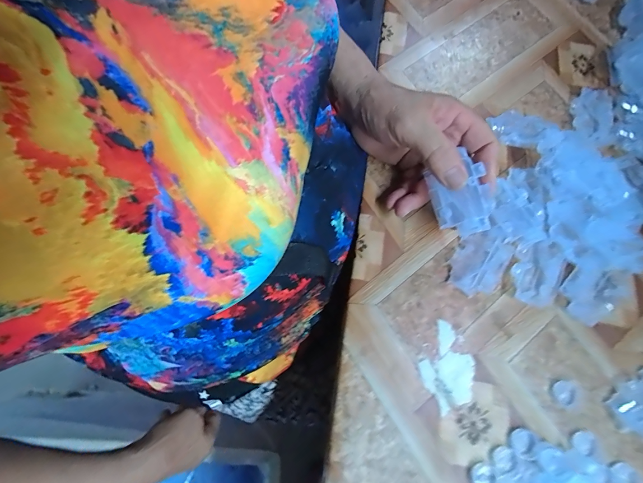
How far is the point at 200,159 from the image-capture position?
13.8 cm

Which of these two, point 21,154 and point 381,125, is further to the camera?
point 381,125

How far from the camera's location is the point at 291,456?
1.808 feet

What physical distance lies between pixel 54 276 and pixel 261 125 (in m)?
0.108

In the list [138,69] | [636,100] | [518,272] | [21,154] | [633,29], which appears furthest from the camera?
[633,29]

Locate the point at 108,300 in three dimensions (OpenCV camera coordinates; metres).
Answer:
(-0.088, 0.024, 0.132)

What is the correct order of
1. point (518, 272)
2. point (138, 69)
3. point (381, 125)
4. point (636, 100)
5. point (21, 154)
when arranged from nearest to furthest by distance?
point (21, 154)
point (138, 69)
point (381, 125)
point (518, 272)
point (636, 100)

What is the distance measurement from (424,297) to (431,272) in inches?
0.98

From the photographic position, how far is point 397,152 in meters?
0.295

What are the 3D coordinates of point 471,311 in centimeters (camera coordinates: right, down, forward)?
(13.6, 6.3, 27.9)

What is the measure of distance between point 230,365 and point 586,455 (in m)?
0.295

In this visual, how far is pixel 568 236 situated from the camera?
0.896ft

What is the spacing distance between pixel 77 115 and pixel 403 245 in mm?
251

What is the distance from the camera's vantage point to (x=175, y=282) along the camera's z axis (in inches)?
5.73

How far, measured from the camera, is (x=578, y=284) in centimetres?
27.7

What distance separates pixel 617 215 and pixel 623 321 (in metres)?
0.097

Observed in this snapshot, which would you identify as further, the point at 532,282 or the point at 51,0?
the point at 532,282

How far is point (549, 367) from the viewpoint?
0.266 m

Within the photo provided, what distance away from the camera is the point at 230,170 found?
0.481 ft

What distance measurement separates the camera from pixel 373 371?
265 mm

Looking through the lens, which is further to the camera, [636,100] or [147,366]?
[636,100]

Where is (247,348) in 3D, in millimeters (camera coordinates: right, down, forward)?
(-64, 92, 274)

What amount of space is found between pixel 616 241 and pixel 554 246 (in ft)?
0.166
